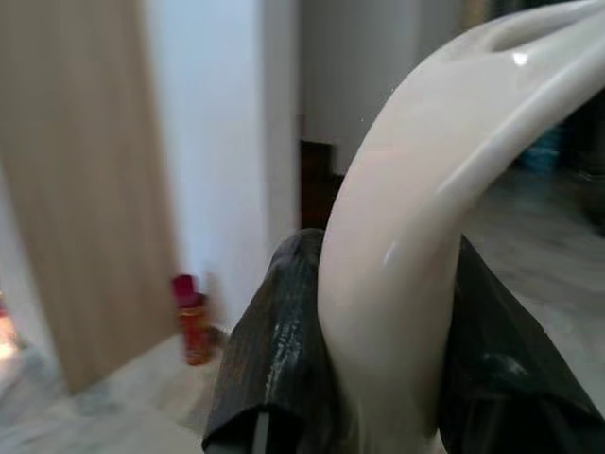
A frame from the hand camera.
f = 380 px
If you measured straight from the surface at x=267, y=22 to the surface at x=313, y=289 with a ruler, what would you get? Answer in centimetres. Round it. roughly 99 cm
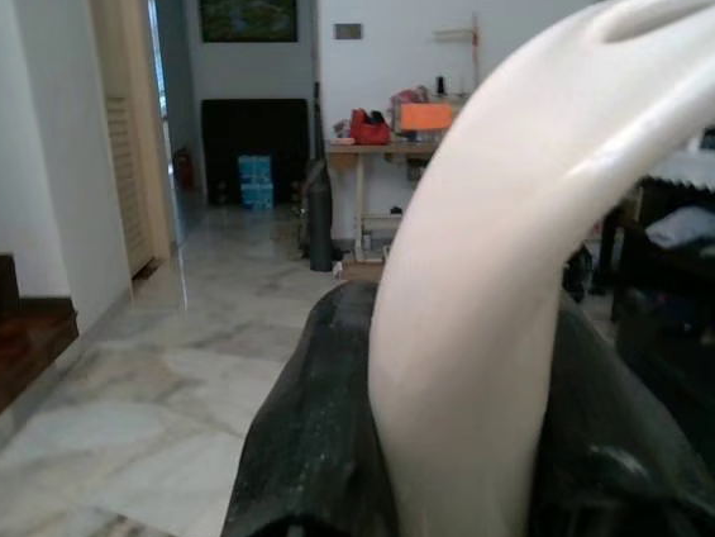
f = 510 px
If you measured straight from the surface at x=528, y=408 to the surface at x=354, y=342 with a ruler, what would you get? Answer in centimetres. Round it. roughly 2 cm
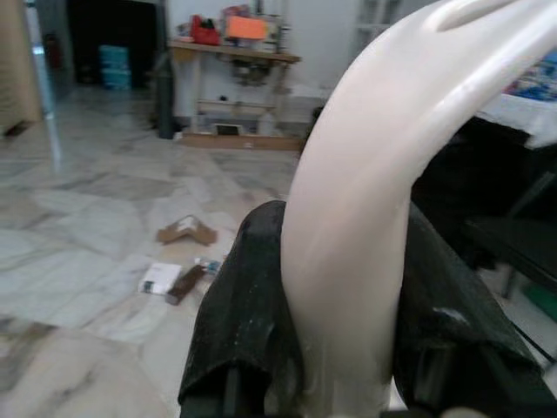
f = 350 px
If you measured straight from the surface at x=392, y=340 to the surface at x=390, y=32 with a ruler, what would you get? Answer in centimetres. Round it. roughly 6 cm
